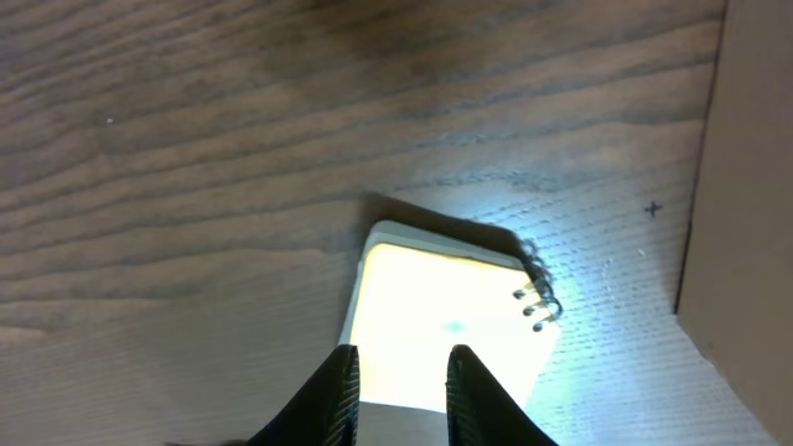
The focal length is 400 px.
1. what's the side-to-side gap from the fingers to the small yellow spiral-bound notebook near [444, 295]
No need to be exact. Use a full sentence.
The left/right displacement of the small yellow spiral-bound notebook near [444, 295] relative to the tool tip is 2 cm right.
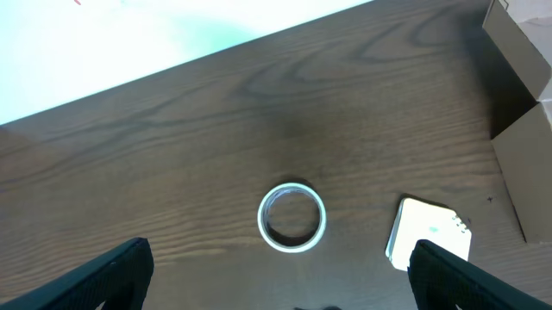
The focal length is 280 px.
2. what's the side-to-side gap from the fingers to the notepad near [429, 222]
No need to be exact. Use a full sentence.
The left/right displacement of the notepad near [429, 222] relative to the tool tip is 18 cm right.
